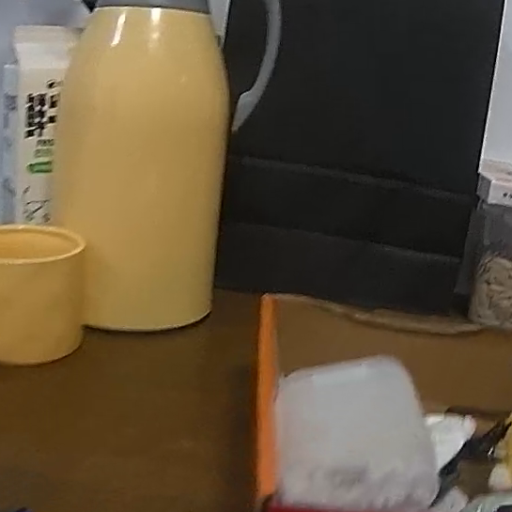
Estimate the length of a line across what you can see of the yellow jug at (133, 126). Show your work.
Physical size ≈ 13.3 cm
Opposite edges: (59, 107), (225, 151)
Size in pixels = √((225 − 59)² + (151 − 107)²) = 172 px
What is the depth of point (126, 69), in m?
0.48
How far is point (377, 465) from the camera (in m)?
0.28
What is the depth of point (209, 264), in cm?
57.4
